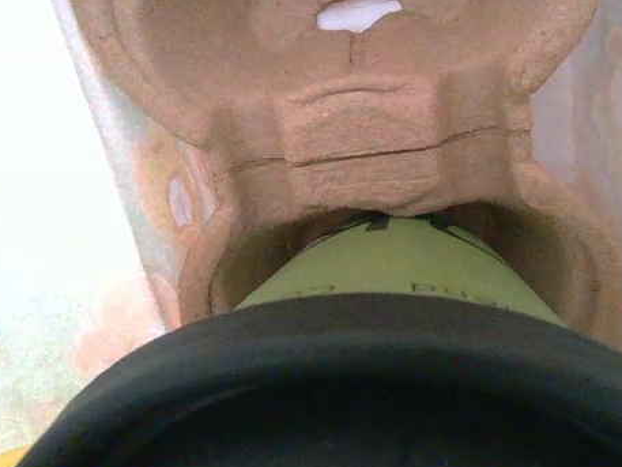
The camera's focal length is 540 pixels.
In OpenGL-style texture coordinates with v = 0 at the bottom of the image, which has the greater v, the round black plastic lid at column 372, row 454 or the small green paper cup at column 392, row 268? the small green paper cup
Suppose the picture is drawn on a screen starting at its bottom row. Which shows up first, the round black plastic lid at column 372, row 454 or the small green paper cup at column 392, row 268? the round black plastic lid
